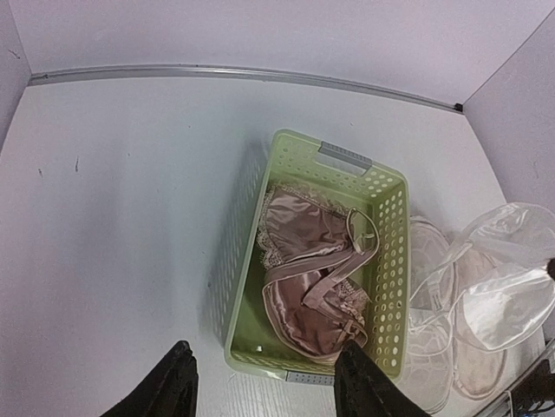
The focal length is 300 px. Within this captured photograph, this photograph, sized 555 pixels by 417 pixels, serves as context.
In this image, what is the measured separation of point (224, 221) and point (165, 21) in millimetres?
364

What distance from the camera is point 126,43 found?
44.8 centimetres

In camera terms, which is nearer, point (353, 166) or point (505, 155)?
point (353, 166)

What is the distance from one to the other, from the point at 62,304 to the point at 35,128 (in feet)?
0.954

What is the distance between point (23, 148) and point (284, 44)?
1.653ft

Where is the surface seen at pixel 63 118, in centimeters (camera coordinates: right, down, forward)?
(-33.8, -14.0, 39.1)

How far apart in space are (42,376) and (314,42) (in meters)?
0.702

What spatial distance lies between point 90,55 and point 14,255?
385 millimetres

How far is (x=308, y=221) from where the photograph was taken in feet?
1.335

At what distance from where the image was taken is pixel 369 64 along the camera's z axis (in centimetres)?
60.0

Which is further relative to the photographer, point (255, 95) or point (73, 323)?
point (255, 95)

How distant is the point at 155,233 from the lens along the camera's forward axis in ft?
1.186

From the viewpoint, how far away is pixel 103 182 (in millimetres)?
369

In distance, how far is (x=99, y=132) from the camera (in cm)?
40.0

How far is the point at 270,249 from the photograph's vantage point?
0.342 meters

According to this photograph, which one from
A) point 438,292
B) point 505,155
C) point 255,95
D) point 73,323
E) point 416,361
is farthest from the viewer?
point 505,155

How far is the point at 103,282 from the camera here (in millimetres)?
316

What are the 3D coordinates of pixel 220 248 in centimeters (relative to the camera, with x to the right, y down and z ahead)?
(-6.4, 5.8, 37.8)

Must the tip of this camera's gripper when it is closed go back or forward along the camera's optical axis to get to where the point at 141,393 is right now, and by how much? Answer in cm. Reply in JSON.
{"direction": "back", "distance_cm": 3.3}

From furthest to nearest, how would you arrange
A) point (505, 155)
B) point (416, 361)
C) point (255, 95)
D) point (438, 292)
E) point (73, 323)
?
1. point (505, 155)
2. point (255, 95)
3. point (438, 292)
4. point (416, 361)
5. point (73, 323)

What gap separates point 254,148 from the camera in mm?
461

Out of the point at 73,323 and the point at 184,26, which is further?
the point at 184,26

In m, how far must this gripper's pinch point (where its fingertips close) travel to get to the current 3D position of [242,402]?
0.278

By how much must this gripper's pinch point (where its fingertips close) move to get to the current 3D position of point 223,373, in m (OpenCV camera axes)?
(-0.055, 0.148, 0.216)

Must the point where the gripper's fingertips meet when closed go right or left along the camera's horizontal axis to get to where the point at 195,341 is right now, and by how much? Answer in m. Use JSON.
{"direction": "left", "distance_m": 0.087}

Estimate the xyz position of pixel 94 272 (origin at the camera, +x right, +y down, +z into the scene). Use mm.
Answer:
(-218, 84, 317)

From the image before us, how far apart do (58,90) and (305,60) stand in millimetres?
490
